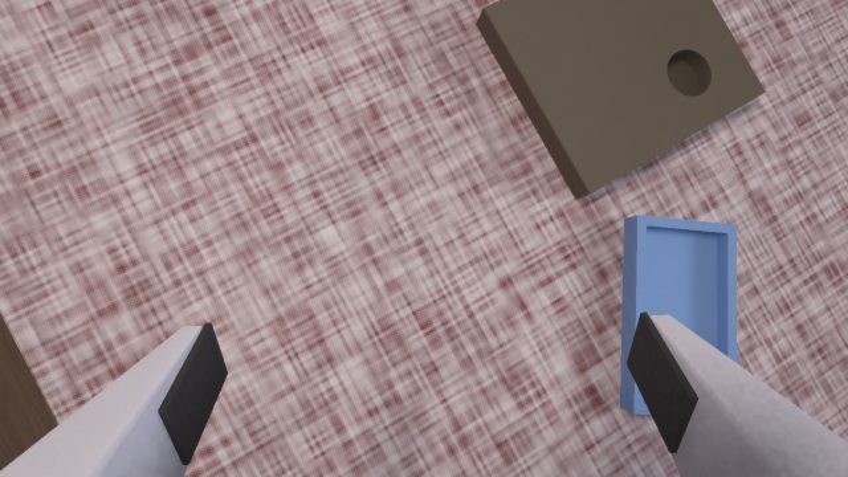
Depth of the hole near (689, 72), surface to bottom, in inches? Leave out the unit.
0.4
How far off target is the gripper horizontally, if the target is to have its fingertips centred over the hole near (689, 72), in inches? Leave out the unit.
8.4
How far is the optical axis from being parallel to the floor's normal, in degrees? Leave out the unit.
10
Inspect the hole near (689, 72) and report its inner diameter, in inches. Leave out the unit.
1.1
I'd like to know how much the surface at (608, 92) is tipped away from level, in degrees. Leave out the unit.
0
